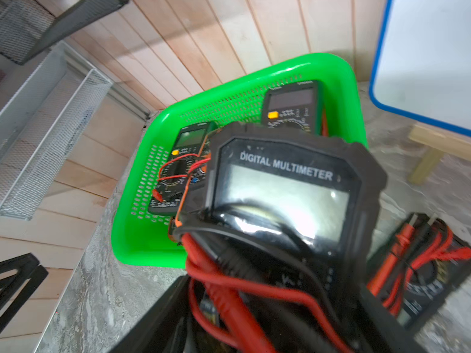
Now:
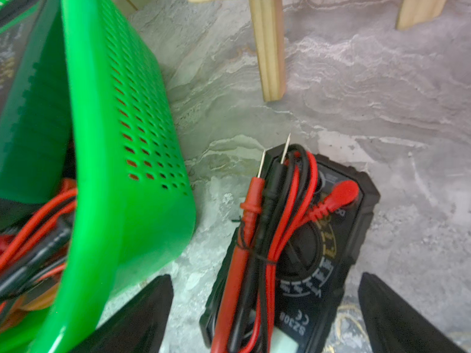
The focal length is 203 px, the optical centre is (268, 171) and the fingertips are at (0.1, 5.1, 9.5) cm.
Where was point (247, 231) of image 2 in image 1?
[401, 248]
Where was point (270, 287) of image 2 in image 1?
[407, 280]
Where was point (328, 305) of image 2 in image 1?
[435, 305]
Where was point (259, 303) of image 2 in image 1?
[397, 284]
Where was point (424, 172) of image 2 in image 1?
out of view
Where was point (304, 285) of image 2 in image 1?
[421, 289]
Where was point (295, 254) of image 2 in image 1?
[420, 272]
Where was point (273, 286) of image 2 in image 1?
[408, 281]
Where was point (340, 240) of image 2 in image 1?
[451, 276]
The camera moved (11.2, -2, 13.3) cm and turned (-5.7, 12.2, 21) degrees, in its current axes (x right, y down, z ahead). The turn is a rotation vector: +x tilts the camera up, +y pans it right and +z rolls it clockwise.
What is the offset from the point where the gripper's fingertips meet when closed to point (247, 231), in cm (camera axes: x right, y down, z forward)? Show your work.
Match in image 1: (401, 248)
Lens distortion: small
Corrected for the turn = (401, 248) rotated by (5.7, -12.2, -21) degrees = (357, 181)
Disparity in x = 357 - 247 = 110 px
Pixels from centre = 357 - 268 = 89 px
Depth = (focal length * move right - pixels from centre * move ahead) / disparity = (203 * 11.2 - 89 * 13.3) / 110 = (2273.6 - 1183.7) / 110 = 1089.9 / 110 = 9.9 cm
Right of the camera ≈ -1.0 cm
Down from the camera ≈ 2.7 cm
From the fingertips = (right, down, depth) - fingertips = (-1.0, 2.7, 9.9) - (0.1, 5.1, 9.5) = (-1.1, -2.4, 0.4) cm
If I closed now, would that point be between the fingertips? no
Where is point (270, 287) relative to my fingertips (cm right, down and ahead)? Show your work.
Match in image 1: (407, 280)
Lens distortion: small
Corrected for the turn = (407, 280) rotated by (5.7, -12.2, -21) degrees = (369, 204)
Disparity in x = 369 - 270 = 99 px
Pixels from centre = 369 - 268 = 101 px
Depth = (focal length * move right - pixels from centre * move ahead) / disparity = (203 * 11.2 - 101 * 13.3) / 99 = (2273.6 - 1343.3) / 99 = 930.3 / 99 = 9.4 cm
Right of the camera ≈ 0.1 cm
Down from the camera ≈ 5.0 cm
From the fingertips = (right, down, depth) - fingertips = (0.1, 5.0, 9.4) - (0.1, 5.1, 9.5) = (0.0, -0.1, -0.1) cm
If I closed now, would that point be between the fingertips? yes
